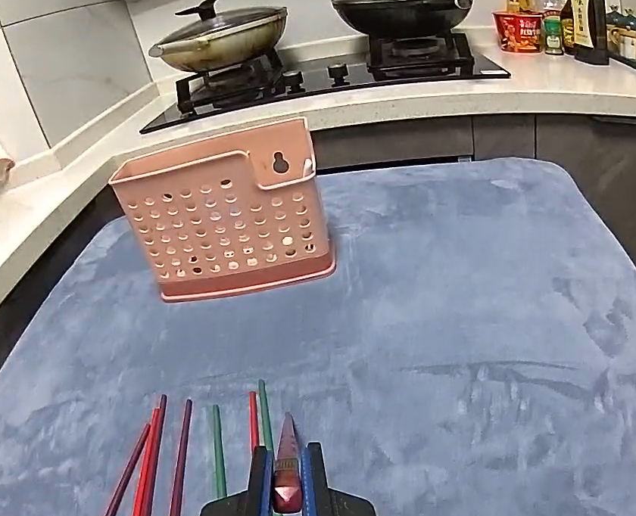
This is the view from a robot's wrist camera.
Determine whether the surface at (x=88, y=203) is positioned farther from the camera than the pink perforated basket at pixel (x=228, y=223).
Answer: yes
How far into the scene is the surface at (x=340, y=335), counting from the camera? Measure in millimeters.
Answer: about 386mm
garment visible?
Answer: no
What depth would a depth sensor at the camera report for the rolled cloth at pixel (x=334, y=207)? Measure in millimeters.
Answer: I can't find the rolled cloth in this picture.
